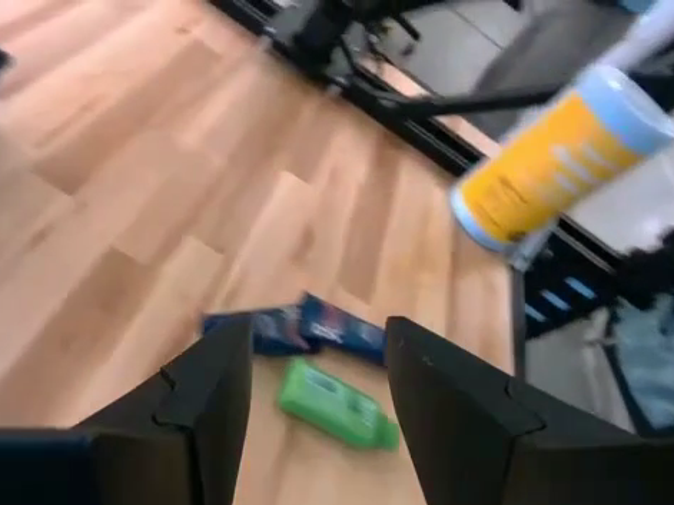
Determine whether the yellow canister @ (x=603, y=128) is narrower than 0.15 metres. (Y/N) Y
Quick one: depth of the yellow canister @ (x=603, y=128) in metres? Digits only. 0.47
